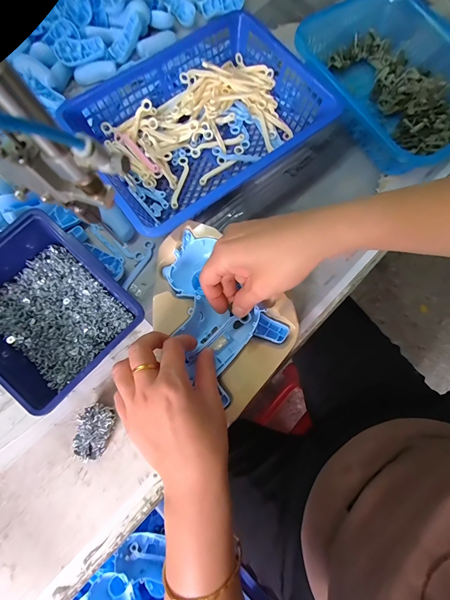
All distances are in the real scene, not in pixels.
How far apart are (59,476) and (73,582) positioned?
3.86 inches

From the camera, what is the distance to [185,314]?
294 millimetres

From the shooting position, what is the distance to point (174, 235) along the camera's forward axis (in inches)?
12.48

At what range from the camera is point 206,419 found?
22.2 cm

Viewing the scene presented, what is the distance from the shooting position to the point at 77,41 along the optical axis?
0.41m

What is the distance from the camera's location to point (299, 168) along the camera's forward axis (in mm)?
390

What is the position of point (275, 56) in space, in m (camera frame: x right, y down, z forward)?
(0.066, -0.316, 0.371)

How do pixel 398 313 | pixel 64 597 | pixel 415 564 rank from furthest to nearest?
pixel 398 313 > pixel 64 597 > pixel 415 564

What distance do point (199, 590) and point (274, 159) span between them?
1.463 ft

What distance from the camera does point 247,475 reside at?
388 millimetres

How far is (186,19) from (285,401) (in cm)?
99.9

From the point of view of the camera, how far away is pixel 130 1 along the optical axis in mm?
421

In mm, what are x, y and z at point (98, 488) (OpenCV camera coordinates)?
(-135, 202, 298)

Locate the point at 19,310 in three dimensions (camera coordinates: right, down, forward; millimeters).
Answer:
(-227, 12, 312)

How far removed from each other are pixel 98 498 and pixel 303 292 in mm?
324

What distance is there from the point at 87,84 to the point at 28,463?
0.52 m

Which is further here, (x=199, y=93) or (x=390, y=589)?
(x=199, y=93)

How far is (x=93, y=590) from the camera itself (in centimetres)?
47.0

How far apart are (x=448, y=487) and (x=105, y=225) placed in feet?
1.43

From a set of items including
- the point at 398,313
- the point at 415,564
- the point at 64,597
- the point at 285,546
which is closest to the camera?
the point at 415,564

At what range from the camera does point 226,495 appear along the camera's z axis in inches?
8.08

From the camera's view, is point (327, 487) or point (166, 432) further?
point (327, 487)

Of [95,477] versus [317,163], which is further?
[317,163]
